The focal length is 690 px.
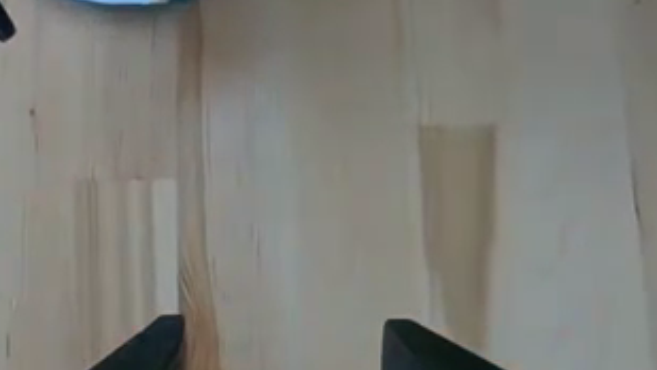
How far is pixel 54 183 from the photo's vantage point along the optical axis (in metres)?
0.26

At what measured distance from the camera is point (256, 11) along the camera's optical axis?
0.29 m

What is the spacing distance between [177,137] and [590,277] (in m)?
0.17

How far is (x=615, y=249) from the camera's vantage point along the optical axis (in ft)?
0.93

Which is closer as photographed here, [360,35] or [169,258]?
[169,258]

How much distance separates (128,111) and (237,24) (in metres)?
0.06

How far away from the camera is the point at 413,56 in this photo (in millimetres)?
291

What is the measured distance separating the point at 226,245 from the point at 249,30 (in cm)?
8.9

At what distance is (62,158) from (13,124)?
2.5 cm

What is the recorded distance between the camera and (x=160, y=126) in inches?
10.65

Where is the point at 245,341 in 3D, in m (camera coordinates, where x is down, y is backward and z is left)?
(0.059, -0.255, 0.032)

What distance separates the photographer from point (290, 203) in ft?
0.89

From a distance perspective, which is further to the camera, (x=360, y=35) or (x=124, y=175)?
(x=360, y=35)

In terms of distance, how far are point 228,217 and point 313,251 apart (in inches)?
1.39

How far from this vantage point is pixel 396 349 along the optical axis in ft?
0.33

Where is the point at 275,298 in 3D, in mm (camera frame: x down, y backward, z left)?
(43, -260, 21)

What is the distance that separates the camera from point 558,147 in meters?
0.29

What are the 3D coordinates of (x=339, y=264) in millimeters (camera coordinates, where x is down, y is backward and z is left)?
(31, -266, -3)

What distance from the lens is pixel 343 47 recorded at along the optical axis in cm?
28.8

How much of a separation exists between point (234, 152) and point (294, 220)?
0.117 ft

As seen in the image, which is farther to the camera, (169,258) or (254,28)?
(254,28)
